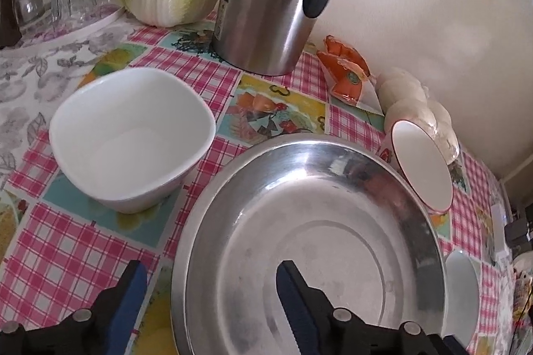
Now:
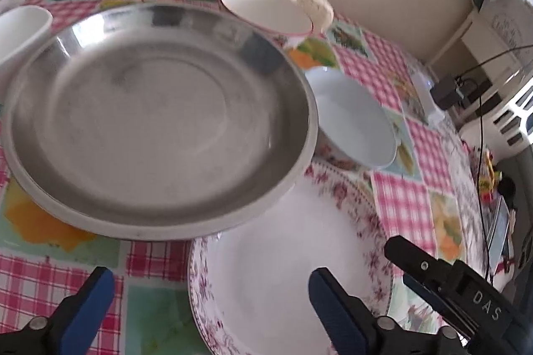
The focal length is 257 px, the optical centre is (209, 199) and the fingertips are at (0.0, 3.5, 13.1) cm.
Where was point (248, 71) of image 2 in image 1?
[402, 253]
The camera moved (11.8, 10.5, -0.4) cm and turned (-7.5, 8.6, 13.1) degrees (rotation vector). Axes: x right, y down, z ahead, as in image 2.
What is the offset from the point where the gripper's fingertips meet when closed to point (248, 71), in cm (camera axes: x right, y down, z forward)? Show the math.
Match in image 1: (402, 253)
Lens distortion: too large to triangulate
Depth ≈ 21.5 cm
Right of the camera ≈ 3.5 cm
Down from the camera ≈ -11.8 cm
From the fingertips = (right, down, depth) - fingertips = (3.5, -11.8, 21.5) - (0.0, 3.5, 13.1) = (3.5, -15.3, 8.4) cm
Is that point where the fingertips would close? no
